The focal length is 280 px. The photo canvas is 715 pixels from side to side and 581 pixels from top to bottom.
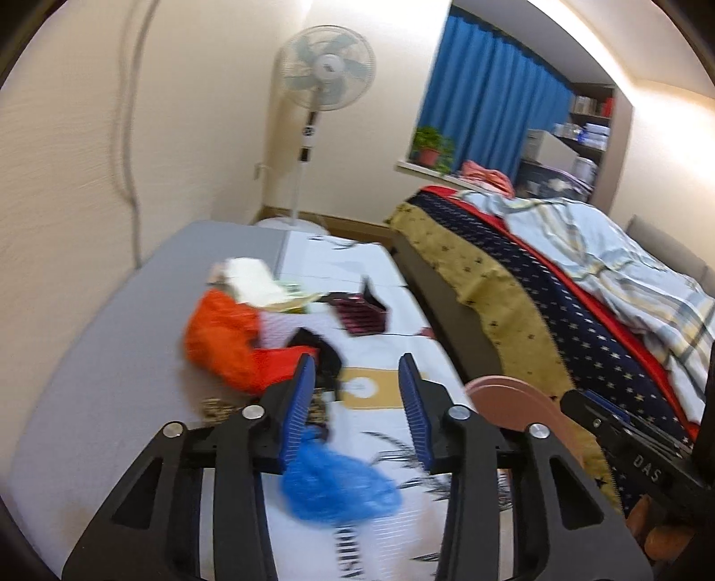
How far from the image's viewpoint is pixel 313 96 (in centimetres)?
103.6

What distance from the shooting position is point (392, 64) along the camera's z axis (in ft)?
3.806

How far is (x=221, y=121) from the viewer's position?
1.835 feet

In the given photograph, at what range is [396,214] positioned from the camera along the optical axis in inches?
49.05

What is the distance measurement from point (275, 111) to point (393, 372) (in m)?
1.445

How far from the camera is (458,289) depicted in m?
0.730

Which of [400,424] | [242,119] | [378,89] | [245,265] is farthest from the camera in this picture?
[378,89]

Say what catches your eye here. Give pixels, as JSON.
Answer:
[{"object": "table", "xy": [111, 367]}]

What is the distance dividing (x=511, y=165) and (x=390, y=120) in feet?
4.963

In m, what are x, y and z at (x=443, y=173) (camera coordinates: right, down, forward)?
(0.541, -0.751, 1.571)

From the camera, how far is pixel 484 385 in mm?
391

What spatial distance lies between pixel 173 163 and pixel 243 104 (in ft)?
1.524

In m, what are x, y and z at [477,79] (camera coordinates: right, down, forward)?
(1.044, -1.860, 1.712)

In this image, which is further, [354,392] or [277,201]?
[277,201]

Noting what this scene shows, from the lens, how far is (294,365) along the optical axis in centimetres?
21.7

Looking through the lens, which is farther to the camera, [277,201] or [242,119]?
[277,201]

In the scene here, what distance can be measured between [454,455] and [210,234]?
1.936ft

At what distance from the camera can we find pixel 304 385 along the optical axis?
0.100 m
